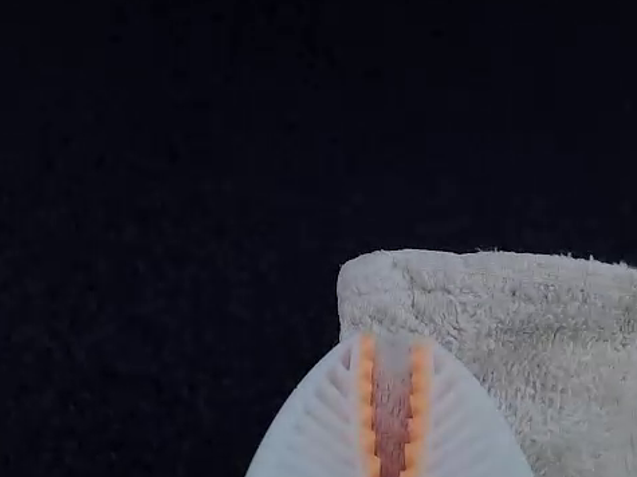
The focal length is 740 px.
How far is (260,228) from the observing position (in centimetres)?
29.6

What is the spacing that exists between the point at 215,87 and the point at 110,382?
0.477 ft

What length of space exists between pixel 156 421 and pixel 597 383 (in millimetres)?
149

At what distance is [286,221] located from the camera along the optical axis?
11.78 inches

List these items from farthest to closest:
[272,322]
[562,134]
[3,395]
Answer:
[562,134] > [272,322] > [3,395]

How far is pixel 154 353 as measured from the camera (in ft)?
0.853

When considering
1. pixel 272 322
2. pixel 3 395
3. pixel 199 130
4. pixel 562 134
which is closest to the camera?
pixel 3 395

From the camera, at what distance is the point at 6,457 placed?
0.227 m

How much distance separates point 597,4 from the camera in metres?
0.426

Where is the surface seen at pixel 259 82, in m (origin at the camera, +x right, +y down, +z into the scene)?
(-0.028, -0.072, 0.335)

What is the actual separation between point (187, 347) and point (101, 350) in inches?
1.30

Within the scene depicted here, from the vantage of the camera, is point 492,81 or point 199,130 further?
point 492,81

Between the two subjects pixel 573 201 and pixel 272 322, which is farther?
pixel 573 201

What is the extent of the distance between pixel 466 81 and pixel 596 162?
7.8 centimetres

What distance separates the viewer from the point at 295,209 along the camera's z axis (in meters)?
0.303

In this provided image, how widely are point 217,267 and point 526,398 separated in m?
0.144

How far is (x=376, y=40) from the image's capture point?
0.364m

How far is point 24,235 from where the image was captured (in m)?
0.273

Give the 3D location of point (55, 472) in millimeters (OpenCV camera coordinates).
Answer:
(-94, 81, 229)

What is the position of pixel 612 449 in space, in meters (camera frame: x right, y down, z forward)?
(0.076, 0.057, 0.176)

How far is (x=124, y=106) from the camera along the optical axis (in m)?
0.314

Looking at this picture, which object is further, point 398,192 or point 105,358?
point 398,192

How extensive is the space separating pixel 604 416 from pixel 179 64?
9.61 inches
